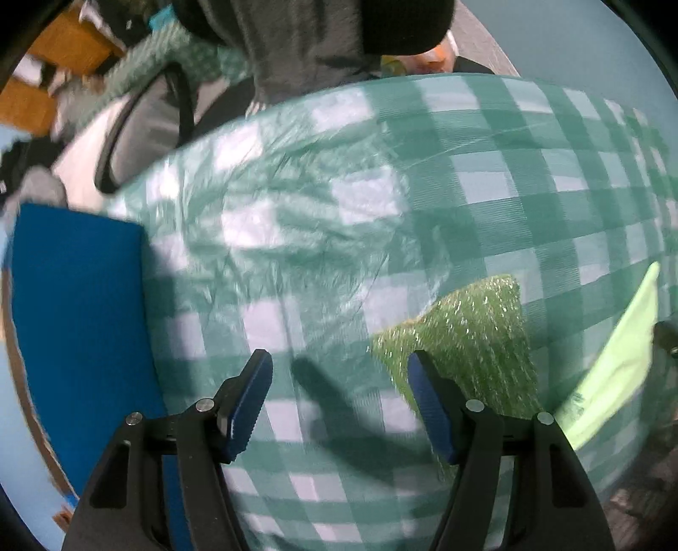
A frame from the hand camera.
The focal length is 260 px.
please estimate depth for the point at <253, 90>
38.1 cm

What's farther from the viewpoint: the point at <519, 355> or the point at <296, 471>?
the point at <296, 471>

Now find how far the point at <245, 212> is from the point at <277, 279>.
4.4 cm

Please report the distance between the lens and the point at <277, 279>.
13.7 cm

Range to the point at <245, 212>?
14.0 cm

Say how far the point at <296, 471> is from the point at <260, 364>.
9.6 cm

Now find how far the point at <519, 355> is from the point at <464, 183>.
9.9 cm

